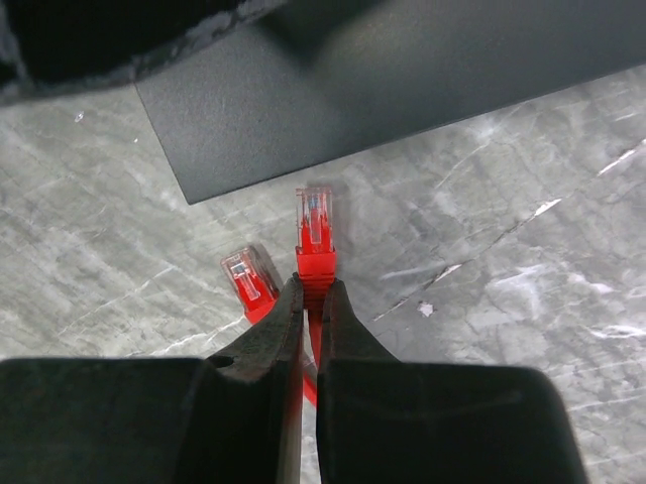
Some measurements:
Of the red plug near x=315, y=227 and the spot at x=375, y=407, which lies nearer to the camera? spot at x=375, y=407
distance camera the spot at x=21, y=287
[centimetres] Leave out the unit. 15.9
Is the spot at x=45, y=300 at less than 13 cm from the camera? Write 1 for yes and 0 for no. 0
what depth is the spot at x=413, y=338 at
[centimetres] Leave out the unit. 16.0
Which object has the greater depth, the spot at x=88, y=197 or the spot at x=383, y=39? spot at x=88, y=197
Checking: how far is the spot at x=362, y=338 from my camera right now, in centimetres? Leave out the unit. 8.9
Now find how far the spot at x=362, y=338 is from the red plug near x=315, y=227. [centimetres] Leave out the unit. 5.5
